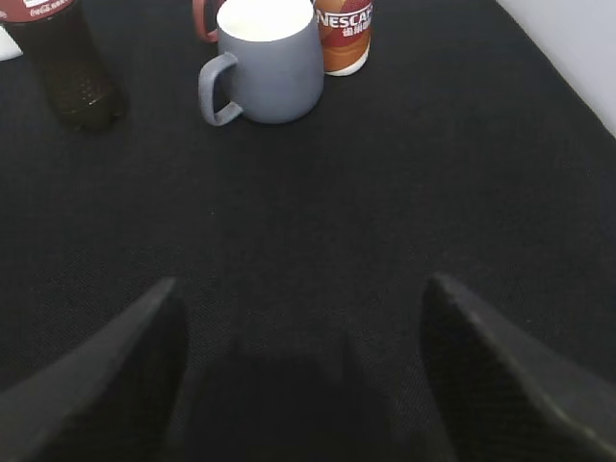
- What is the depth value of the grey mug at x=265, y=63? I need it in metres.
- about 0.292 m
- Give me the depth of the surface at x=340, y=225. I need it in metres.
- about 0.275 m
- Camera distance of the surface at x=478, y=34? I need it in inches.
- about 14.8 in
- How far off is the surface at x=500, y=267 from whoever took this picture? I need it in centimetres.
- about 25.3 cm
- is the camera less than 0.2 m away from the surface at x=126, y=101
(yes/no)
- no
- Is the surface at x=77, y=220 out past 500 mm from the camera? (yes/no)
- no
